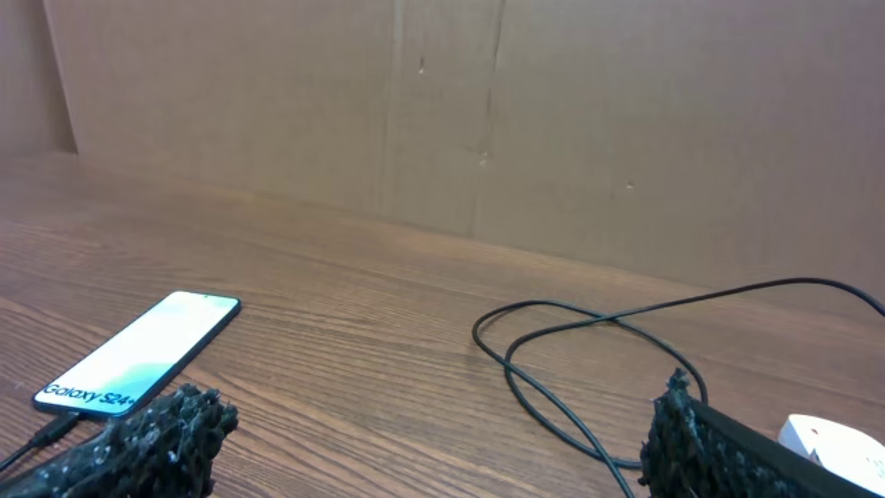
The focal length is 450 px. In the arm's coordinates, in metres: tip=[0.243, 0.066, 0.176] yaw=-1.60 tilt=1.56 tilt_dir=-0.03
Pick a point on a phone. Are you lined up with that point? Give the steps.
Phone: pixel (112, 382)
Where the gripper would land if it went straight down: below the image
Gap right in the image ≈ -0.231 m
Gap up in the image ≈ 0.186 m
Image right, in the arm's axes = (cos(yaw), sin(yaw)) = (cos(-1.60), sin(-1.60)) = (-0.029, -1.000)
Image up, in the arm's axes = (-sin(yaw), cos(yaw)) = (1.000, -0.029)
Move = gap right × image right + gap up × image up = -0.231 × (-0.029, -1.000) + 0.186 × (1.000, -0.029) = (0.193, 0.226) m
New position = tip + move = (0.243, 0.066) + (0.193, 0.226) = (0.436, 0.292) m
Distance to move = √(0.193² + 0.226²) = 0.297 m
Lined up (within 0.02 m)? 0.297 ≥ 0.02, so no
